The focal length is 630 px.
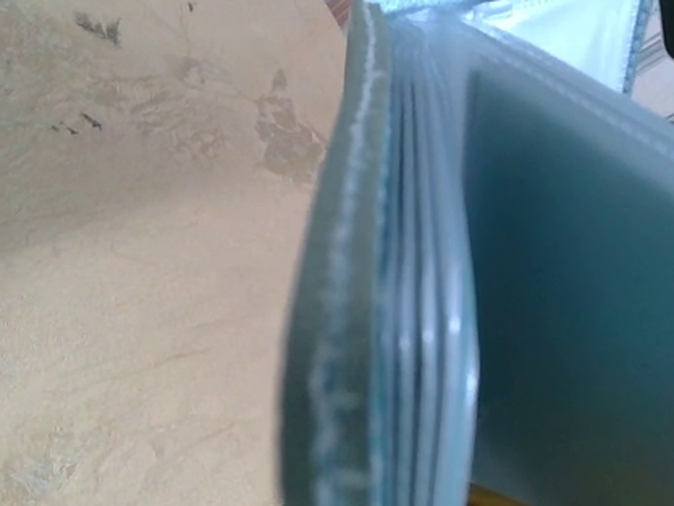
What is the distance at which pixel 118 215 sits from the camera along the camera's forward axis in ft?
1.137

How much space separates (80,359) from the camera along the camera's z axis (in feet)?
0.962

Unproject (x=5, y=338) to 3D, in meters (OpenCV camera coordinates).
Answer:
(-0.140, 0.036, 0.274)

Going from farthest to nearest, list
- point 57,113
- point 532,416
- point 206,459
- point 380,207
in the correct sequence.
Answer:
point 57,113 > point 206,459 > point 532,416 > point 380,207

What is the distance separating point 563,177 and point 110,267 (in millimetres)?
296

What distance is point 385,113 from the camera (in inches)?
2.52

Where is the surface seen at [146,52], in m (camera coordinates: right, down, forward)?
(-0.123, -0.129, 0.421)

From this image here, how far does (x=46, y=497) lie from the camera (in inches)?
10.10

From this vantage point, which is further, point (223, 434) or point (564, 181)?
point (223, 434)

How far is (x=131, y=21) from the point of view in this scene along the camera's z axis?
0.425 meters

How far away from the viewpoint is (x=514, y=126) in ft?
0.234

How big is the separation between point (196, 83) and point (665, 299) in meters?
0.423

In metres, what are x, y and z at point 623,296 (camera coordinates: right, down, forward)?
(0.031, 0.005, 0.065)

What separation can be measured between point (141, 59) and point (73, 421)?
0.787 ft

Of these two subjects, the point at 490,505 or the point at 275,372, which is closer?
the point at 490,505

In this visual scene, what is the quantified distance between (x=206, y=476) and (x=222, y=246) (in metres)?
0.140

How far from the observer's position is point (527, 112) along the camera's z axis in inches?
2.74

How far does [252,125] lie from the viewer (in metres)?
0.475

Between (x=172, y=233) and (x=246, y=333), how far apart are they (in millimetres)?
72

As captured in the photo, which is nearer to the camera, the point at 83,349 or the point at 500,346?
the point at 500,346

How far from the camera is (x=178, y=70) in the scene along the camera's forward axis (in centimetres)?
43.9

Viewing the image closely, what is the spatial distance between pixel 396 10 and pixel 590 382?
0.176ft

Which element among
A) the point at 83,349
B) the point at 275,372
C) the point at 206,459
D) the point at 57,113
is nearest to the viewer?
the point at 83,349
